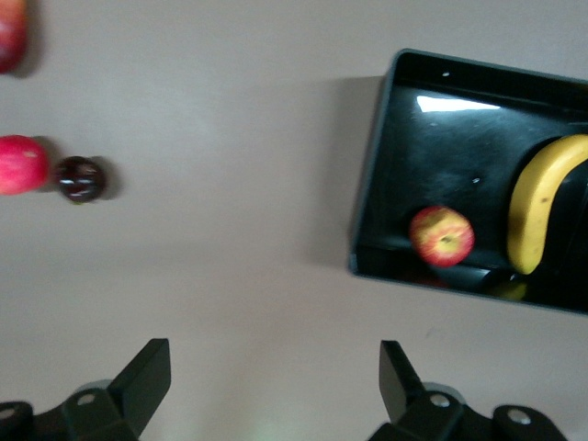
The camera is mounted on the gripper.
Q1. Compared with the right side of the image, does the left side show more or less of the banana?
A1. less

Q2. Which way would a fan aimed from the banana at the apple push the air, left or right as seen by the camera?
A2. left

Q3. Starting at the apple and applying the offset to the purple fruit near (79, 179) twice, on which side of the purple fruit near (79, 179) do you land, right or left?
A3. left

